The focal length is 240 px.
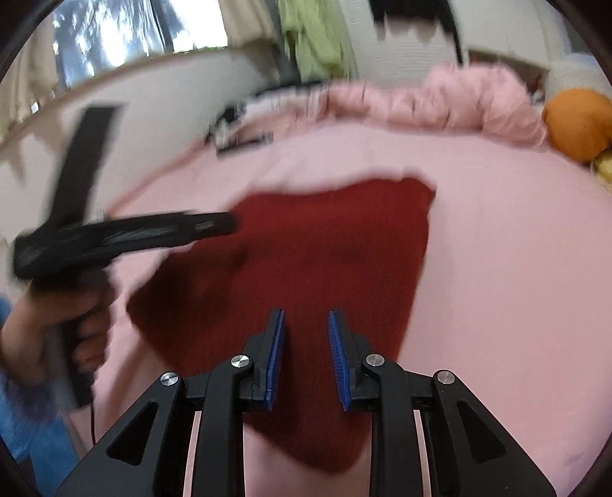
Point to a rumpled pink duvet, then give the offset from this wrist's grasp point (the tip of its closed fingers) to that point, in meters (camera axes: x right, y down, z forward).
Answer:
(440,99), offset (0.404, -0.502, 0.365)

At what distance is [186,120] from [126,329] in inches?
39.94

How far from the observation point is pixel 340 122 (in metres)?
0.793

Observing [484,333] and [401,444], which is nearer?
[401,444]

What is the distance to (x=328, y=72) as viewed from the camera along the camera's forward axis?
1.058m

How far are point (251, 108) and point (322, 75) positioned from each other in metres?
0.580

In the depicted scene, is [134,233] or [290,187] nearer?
[134,233]

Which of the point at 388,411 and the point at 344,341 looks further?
the point at 344,341

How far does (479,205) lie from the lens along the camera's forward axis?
0.863ft

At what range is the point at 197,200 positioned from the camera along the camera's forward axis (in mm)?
499

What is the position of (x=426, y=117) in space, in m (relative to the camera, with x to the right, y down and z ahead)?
(0.357, -0.408, 0.531)

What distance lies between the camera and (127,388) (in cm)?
16.6

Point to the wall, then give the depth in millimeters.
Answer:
(153, 111), 700 millimeters

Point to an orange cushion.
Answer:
(578, 122)

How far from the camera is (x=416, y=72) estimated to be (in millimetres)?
961

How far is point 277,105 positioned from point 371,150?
54.2 cm

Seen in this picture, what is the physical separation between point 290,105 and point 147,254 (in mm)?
785

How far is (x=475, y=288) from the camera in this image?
0.177m

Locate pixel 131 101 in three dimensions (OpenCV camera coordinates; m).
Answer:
(-0.696, -0.625, 0.595)

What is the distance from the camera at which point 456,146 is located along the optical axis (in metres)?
0.440
